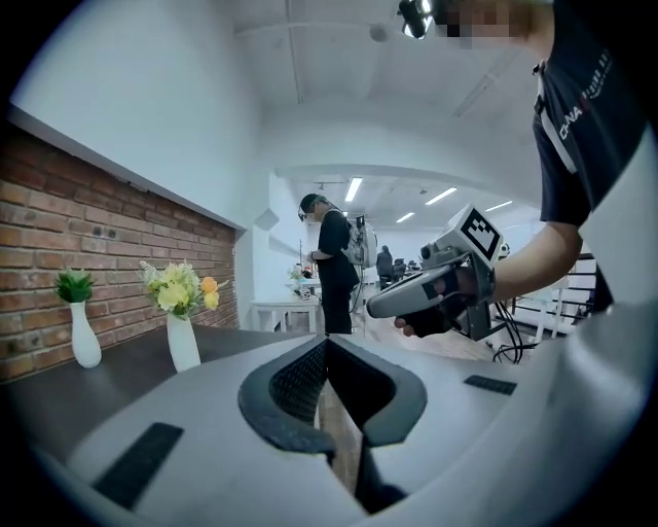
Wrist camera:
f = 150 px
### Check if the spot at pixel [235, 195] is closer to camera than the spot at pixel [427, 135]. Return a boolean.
true

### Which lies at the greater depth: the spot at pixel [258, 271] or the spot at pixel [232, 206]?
The spot at pixel [258, 271], I'd say.

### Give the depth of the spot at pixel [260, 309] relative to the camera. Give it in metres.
1.26 metres or so.

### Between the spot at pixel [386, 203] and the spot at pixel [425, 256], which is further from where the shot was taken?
The more distant is the spot at pixel [386, 203].

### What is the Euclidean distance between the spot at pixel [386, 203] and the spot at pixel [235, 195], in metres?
It comes to 3.83 metres.

